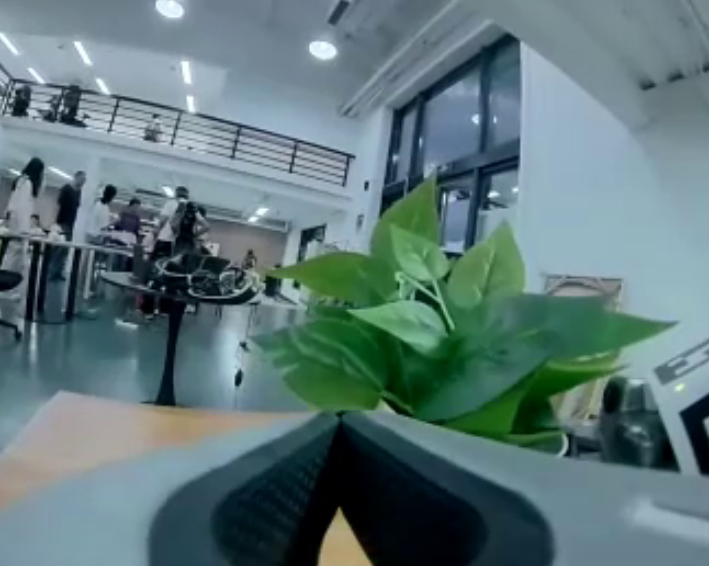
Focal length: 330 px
Q: Answer this for the image: the spot at pixel (124, 69) closer to the camera than the spot at pixel (66, 380)?
A: no
Q: Which has the larger depth value, the spot at pixel (437, 91) or the spot at pixel (510, 77)?
A: the spot at pixel (437, 91)
Q: Tell me the distance from the viewpoint to the spot at pixel (407, 176). (Unit: meters)
A: 5.68 m
Q: What's the distance from my viewpoint to the spot at pixel (358, 47) in meters?
A: 5.35 m
